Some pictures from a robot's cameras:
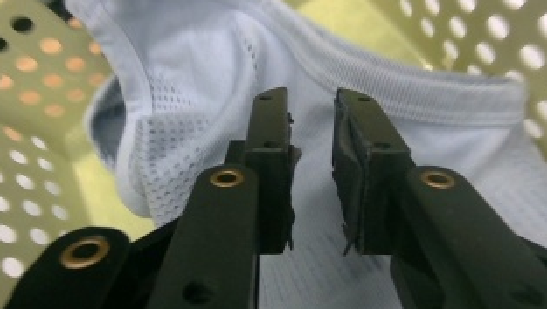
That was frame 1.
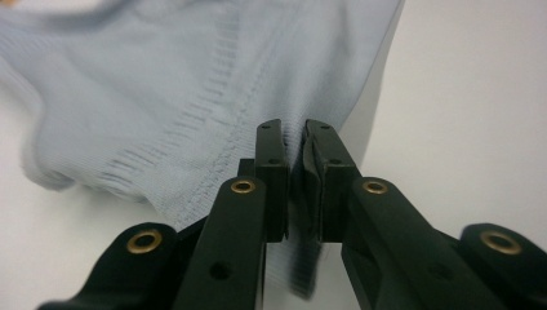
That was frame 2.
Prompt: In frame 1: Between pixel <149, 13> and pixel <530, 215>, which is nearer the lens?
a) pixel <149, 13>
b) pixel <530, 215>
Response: b

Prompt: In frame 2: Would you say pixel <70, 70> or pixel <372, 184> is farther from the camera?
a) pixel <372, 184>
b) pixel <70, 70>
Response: b

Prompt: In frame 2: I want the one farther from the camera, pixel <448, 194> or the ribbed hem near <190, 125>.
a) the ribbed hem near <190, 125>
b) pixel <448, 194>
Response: a

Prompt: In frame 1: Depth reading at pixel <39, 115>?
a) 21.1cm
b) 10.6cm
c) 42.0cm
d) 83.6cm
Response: a

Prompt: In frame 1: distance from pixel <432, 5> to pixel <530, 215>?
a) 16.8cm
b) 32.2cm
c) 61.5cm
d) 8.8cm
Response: d

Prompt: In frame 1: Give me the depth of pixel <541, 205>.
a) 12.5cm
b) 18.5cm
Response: a

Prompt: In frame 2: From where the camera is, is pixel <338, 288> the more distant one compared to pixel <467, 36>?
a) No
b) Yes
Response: a

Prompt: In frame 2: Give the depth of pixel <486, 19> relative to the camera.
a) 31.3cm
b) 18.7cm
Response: b

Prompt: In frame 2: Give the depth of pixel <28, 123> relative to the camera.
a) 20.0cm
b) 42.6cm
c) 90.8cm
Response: a

